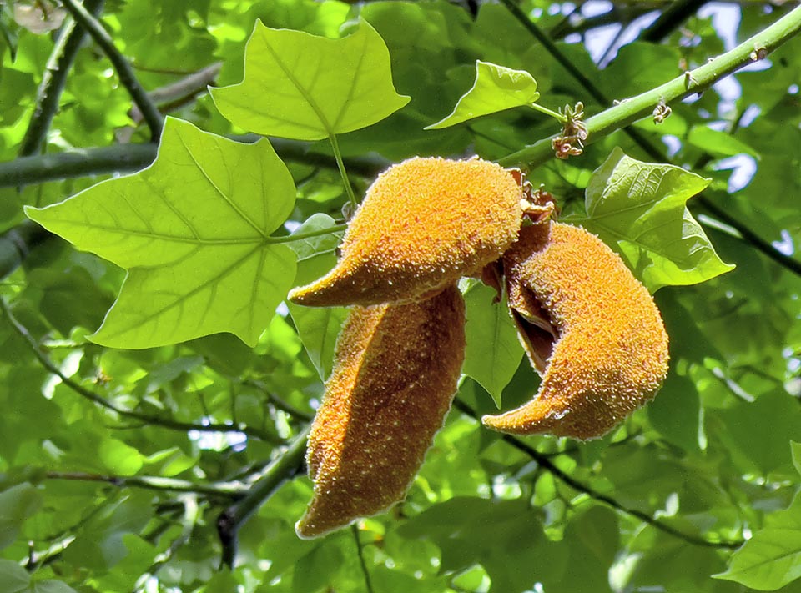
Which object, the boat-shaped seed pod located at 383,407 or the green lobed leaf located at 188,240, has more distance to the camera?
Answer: It's the green lobed leaf.
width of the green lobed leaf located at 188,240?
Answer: The green lobed leaf located at 188,240: about 8.3 cm.
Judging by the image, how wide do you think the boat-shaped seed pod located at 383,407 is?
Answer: Just about 3.5 cm.
